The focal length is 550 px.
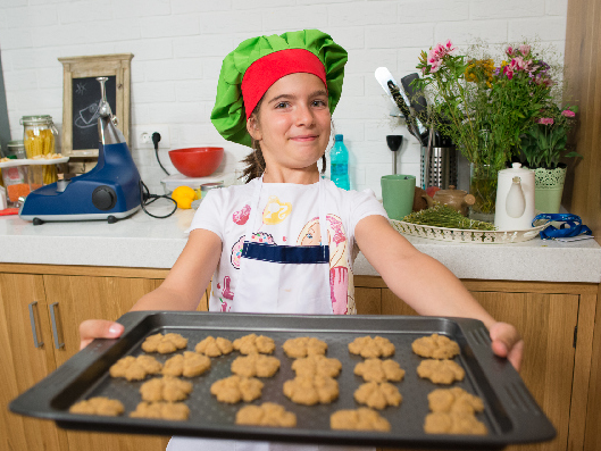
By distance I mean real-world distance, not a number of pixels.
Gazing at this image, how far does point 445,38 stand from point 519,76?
49 cm

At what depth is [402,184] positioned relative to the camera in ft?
5.65

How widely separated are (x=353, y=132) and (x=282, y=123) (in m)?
0.98

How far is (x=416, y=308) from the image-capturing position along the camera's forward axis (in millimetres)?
1052

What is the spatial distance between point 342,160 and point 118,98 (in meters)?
0.98

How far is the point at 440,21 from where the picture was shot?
80.0 inches

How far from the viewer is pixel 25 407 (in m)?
0.69

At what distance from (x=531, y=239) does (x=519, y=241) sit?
46mm

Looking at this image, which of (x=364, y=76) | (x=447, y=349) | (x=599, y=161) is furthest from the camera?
(x=364, y=76)

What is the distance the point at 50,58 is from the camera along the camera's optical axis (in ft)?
7.87

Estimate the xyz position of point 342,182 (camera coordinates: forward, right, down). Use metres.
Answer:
(2.12, 0.16, -0.17)

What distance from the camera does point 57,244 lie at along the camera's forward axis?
70.1 inches

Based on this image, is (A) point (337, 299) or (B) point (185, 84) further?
(B) point (185, 84)

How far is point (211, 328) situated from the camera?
3.33 feet

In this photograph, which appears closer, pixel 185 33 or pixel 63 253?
pixel 63 253

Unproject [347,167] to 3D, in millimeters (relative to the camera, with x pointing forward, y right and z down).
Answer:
(2164, 184, -228)

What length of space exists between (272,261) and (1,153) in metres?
1.77

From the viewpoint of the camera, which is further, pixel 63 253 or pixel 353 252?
pixel 63 253

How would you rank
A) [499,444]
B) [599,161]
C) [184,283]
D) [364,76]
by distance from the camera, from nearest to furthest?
[499,444]
[184,283]
[599,161]
[364,76]

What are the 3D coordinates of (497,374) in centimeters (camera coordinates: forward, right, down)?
(77, 28, 21)

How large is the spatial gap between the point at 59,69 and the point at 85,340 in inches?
72.6

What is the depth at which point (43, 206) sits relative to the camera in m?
1.94

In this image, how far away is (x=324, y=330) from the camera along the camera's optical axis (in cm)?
99
